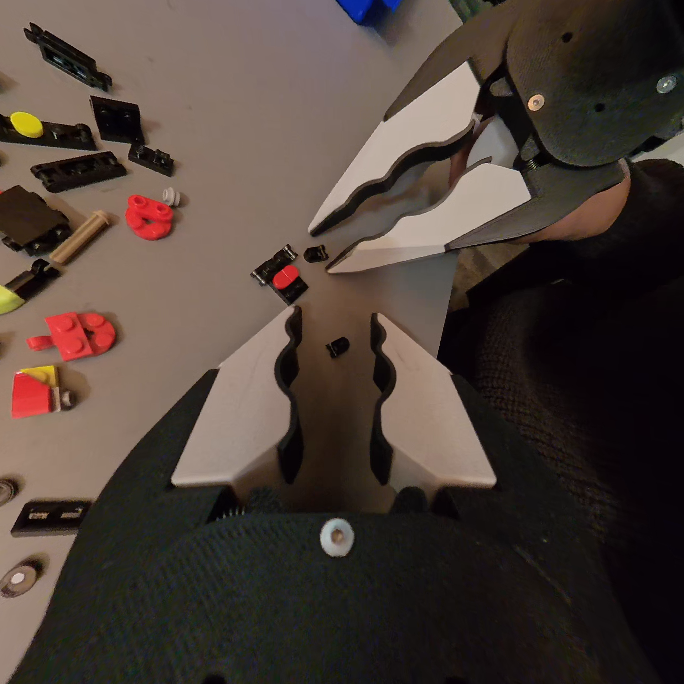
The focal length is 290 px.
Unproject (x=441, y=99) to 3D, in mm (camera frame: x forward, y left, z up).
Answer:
(130, -45, 110)

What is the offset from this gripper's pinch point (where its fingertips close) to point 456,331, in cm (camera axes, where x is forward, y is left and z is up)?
(9.8, -10.0, -0.6)

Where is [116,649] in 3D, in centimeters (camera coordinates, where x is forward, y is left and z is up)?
(3.9, 3.0, -4.1)

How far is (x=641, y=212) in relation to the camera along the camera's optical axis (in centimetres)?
20.2

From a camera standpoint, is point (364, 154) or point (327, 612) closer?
point (327, 612)

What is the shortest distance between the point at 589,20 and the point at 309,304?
0.524 feet

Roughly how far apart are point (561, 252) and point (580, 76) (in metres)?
0.176

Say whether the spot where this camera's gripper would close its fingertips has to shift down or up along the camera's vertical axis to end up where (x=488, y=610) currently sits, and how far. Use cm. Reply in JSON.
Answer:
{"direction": "down", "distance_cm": 5.4}

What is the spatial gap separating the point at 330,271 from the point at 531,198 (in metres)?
0.101

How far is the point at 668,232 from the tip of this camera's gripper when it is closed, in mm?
243

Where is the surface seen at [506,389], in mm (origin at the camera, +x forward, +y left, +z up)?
(178, -102, -29)

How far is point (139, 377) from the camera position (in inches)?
4.39

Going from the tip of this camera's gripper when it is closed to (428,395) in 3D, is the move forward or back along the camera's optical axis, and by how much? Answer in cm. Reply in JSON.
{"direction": "back", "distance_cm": 6.7}

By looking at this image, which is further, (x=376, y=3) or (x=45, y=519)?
(x=376, y=3)

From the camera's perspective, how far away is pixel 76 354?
0.321 ft

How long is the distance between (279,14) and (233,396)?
26.7 centimetres

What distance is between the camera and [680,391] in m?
0.141

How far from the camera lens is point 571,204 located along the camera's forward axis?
12.4cm

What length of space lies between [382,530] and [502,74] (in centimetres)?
18.2

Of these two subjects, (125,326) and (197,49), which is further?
(197,49)

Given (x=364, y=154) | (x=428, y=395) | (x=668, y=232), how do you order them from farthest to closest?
(x=668, y=232) → (x=364, y=154) → (x=428, y=395)

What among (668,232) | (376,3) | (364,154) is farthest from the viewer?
(376,3)

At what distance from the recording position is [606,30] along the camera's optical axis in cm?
10.8

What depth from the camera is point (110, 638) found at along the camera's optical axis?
0.130ft

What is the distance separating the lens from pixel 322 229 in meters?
0.168

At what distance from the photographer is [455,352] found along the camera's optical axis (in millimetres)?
226

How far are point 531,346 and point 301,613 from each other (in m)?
0.217
